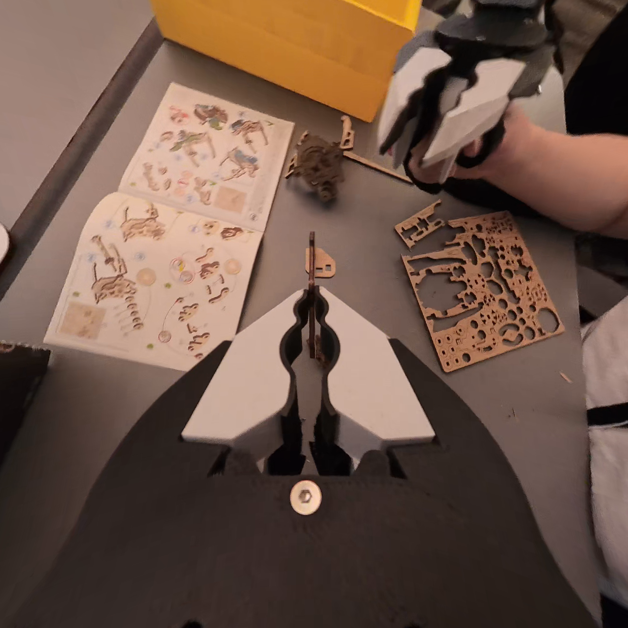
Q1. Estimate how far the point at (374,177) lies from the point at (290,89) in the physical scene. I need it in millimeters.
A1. 153 mm

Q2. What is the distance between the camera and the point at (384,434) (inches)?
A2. 2.5 in

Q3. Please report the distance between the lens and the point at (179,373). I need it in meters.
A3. 0.223 m

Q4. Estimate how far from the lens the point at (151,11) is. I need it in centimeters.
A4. 31.5 cm

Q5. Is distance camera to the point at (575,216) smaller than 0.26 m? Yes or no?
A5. no

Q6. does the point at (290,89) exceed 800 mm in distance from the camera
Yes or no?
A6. no

